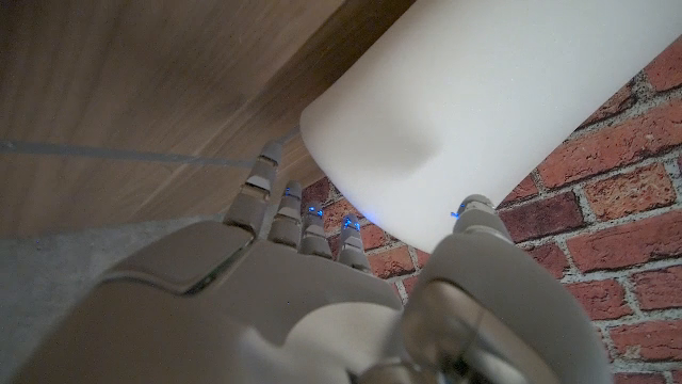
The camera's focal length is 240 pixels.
Q1. Relative to the camera, is pixel column 241, row 70 farther off than pixel column 548, row 267?
A1. no

Q2. Could you estimate how far pixel column 341, row 19 is from the camera?
A2. Looks like 0.188 m.

Q3. How far off is pixel column 188, row 170 from whoever took this picture?
A3. 0.314 m, roughly.

Q4. What distance separates pixel column 65, row 185 from the camera?
A4. 0.246 m or so.

